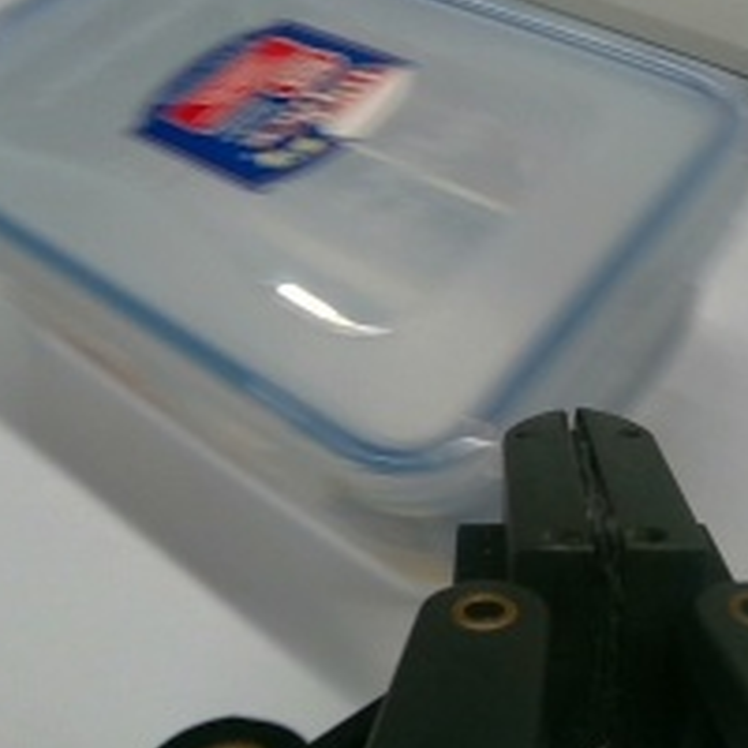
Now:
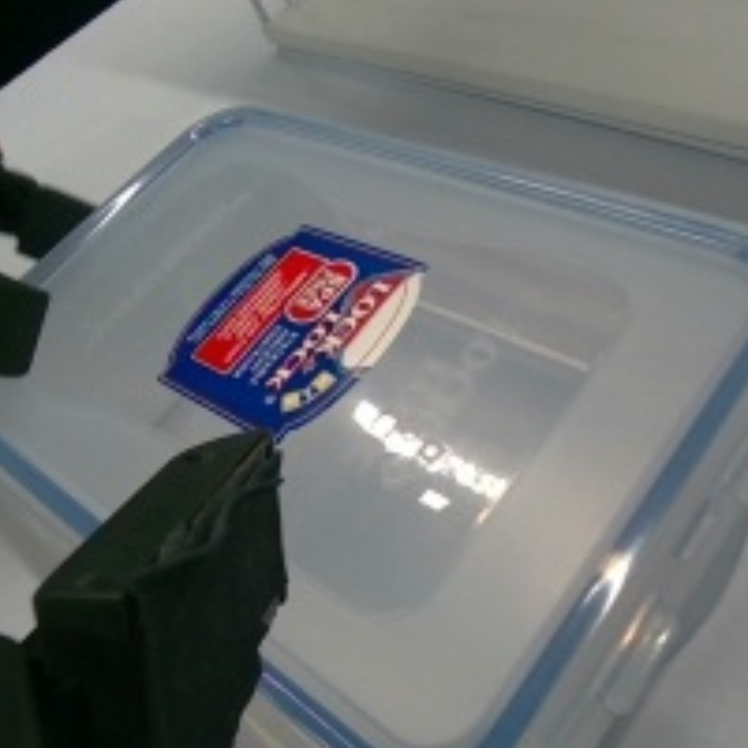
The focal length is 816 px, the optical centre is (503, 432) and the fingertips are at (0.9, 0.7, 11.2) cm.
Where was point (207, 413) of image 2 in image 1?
[176, 165]
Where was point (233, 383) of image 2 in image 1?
[206, 141]
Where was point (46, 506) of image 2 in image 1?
out of view
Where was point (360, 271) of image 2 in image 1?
[351, 61]
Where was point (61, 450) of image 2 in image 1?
[9, 190]
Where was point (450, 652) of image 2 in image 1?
[428, 367]
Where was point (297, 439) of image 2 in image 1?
[275, 190]
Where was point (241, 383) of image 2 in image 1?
[214, 141]
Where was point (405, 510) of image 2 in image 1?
[383, 256]
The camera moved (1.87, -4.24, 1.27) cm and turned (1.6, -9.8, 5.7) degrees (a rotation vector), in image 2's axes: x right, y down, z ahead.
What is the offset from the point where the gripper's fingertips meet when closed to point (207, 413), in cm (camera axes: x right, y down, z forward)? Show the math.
In image 1: (176, 165)
Lens distortion: small
With the camera's turn undone = (176, 165) rotated by (-1.6, 9.8, -5.7) degrees = (309, 228)
Disparity in y = 228 − 413 = -185 px
Pixels from centre = 228 − 432 = -204 px
Depth = (focal length × move down − pixels from centre × move ahead) ÷ disparity = (816 × (-4.24) − (-204) × 1.27) ÷ (-185) = (-3459.84 − (-259.08)) ÷ (-185) = -3200.76 ÷ (-185) = 17.3 cm
Right of the camera = (x − centre x) × depth ÷ focal length = (207 − 503) × 17.3 ÷ 816 = -6.3 cm
Down from the camera = (y − centre y) × depth ÷ focal length = (413 − 432) × 17.3 ÷ 816 = -0.4 cm
From the fingertips = (right, down, depth) − fingertips = (-6.3, -0.4, 17.3) − (0.9, 0.7, 11.2) = (-7.2, -1.1, 6.1) cm
If I closed now, would that point be between the fingertips? no
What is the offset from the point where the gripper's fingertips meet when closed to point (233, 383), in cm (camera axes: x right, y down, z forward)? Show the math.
In image 1: (206, 141)
Lens distortion: small
With the camera's turn undone = (206, 141) rotated by (-1.6, 9.8, -5.7) degrees = (334, 202)
Disparity in y = 202 − 383 = -181 px
Pixels from centre = 202 − 432 = -230 px
Depth = (focal length × move down − pixels from centre × move ahead) ÷ disparity = (816 × (-4.24) − (-230) × 1.27) ÷ (-181) = (-3459.84 − (-292.1)) ÷ (-181) = -3167.74 ÷ (-181) = 17.5 cm
Right of the camera = (x − centre x) × depth ÷ focal length = (233 − 503) × 17.5 ÷ 816 = -5.8 cm
Down from the camera = (y − centre y) × depth ÷ focal length = (383 − 432) × 17.5 ÷ 816 = -1.1 cm
From the fingertips = (right, down, depth) − fingertips = (-5.8, -1.1, 17.5) − (0.9, 0.7, 11.2) = (-6.7, -1.8, 6.3) cm
If I closed now, would that point be between the fingertips? no
